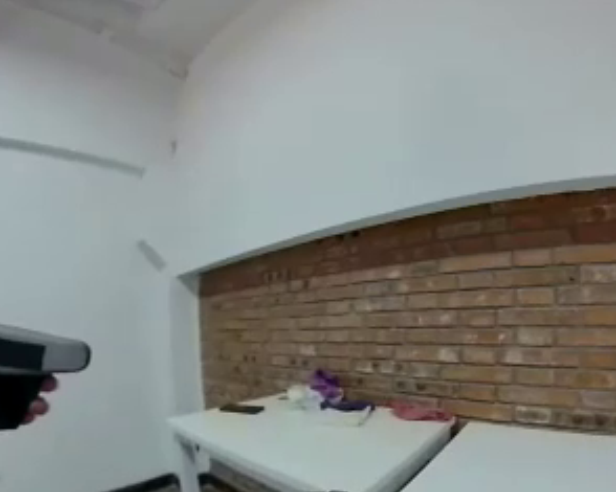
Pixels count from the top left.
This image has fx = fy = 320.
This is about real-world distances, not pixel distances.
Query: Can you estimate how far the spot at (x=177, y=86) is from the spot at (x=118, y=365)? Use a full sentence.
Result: The Euclidean distance from the spot at (x=118, y=365) to the spot at (x=177, y=86) measures 209 cm.
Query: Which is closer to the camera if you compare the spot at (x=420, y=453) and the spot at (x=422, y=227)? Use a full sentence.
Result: Weighing the spot at (x=420, y=453) against the spot at (x=422, y=227) for camera distance, the nearer is the spot at (x=420, y=453).
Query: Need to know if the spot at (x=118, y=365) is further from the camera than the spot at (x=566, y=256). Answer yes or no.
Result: yes
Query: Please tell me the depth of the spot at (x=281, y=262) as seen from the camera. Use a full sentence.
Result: The spot at (x=281, y=262) lies at roughly 154 cm from the camera.
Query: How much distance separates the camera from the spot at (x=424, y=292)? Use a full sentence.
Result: The depth of the spot at (x=424, y=292) is 103 cm.
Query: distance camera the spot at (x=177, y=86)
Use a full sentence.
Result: In camera coordinates, the spot at (x=177, y=86) has a depth of 243 cm.
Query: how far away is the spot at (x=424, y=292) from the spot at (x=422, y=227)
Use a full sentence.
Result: The spot at (x=424, y=292) lies at a distance from the spot at (x=422, y=227) of about 23 cm.
